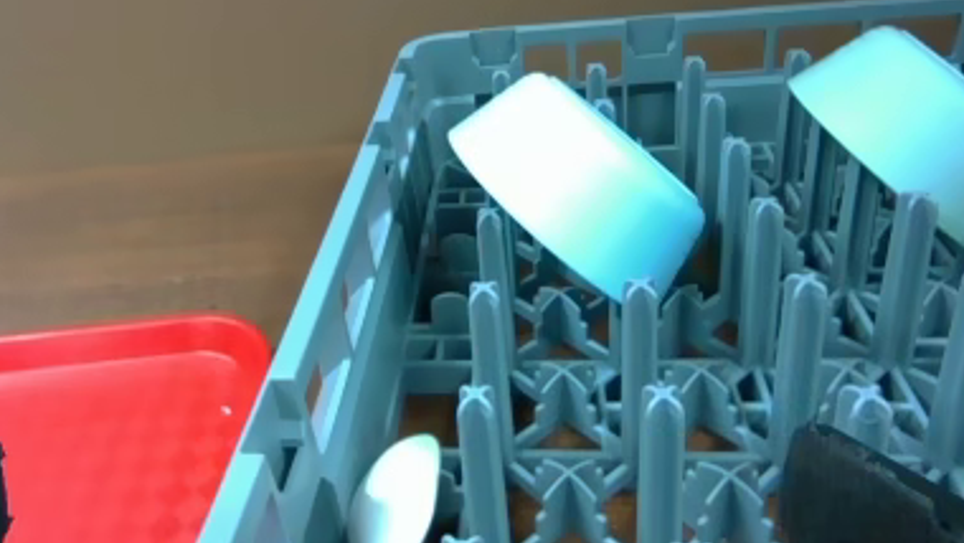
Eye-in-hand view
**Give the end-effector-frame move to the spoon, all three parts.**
Right 1 millimeter, down 137 millimeters and forward 120 millimeters

